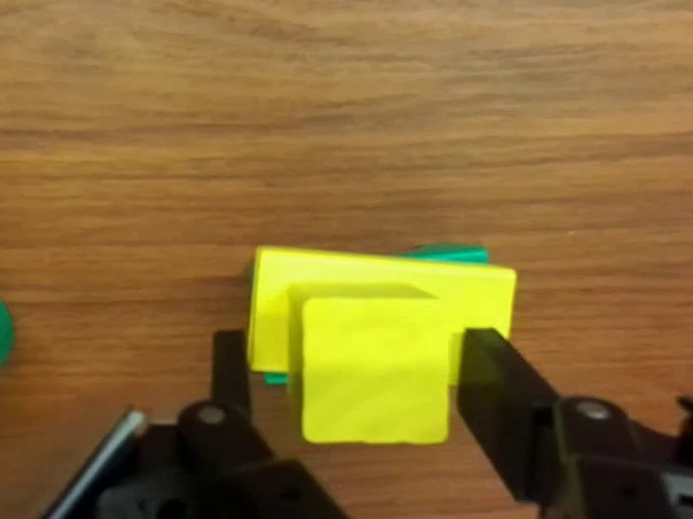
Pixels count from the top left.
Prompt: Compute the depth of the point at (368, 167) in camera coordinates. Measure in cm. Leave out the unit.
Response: 22.0

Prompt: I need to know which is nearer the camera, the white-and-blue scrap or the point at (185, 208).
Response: no white-and-blue scrap in this image

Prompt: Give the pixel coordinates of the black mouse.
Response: not in view

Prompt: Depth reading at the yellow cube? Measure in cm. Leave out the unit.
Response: 15.2

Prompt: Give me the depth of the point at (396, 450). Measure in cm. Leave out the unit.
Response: 23.0

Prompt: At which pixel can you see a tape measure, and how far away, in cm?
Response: no tape measure visible

